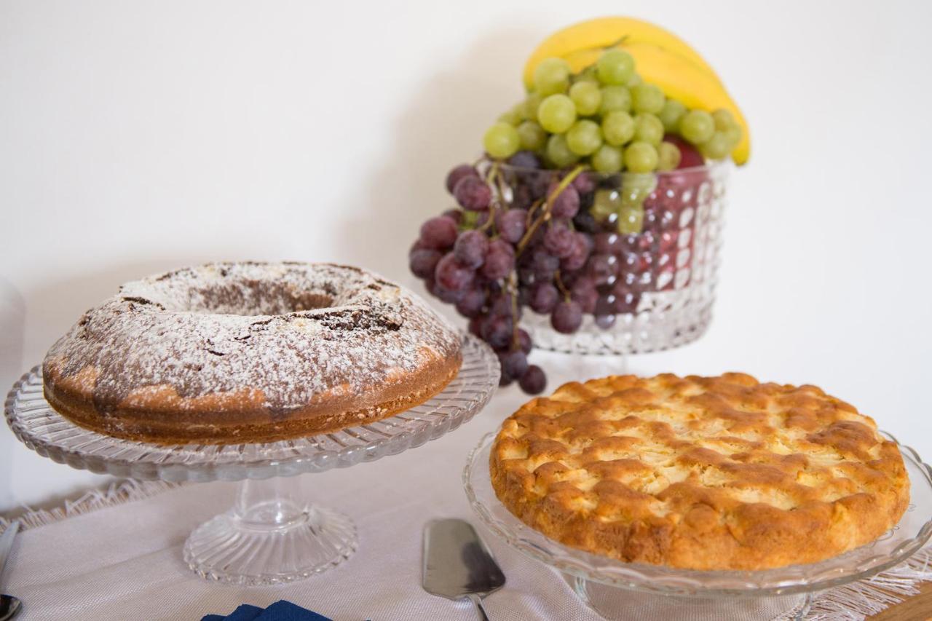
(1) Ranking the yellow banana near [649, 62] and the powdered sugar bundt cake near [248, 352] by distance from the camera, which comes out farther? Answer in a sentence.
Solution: My answer is the yellow banana.
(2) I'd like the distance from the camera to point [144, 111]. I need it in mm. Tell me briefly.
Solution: Estimated at 919 mm.
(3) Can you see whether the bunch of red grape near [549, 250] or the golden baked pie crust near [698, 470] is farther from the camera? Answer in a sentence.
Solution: That's the bunch of red grape.
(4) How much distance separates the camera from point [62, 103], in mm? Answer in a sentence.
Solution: It's roughly 888 mm from the lens.
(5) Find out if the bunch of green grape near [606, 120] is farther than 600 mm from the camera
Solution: Yes
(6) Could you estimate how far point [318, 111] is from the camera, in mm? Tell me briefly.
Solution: Around 999 mm.
